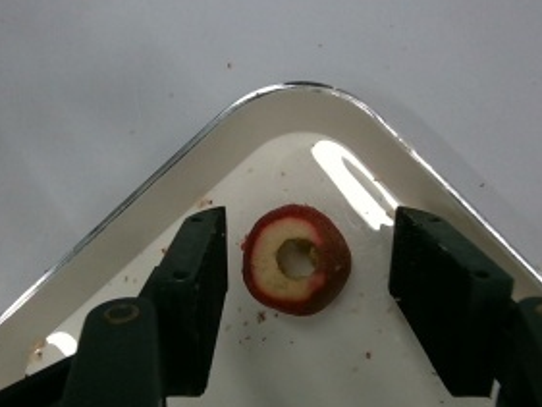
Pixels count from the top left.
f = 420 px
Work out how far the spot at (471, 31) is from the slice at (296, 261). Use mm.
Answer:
89
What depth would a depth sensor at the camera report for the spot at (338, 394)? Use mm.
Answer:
117
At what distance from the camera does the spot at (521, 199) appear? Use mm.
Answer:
118
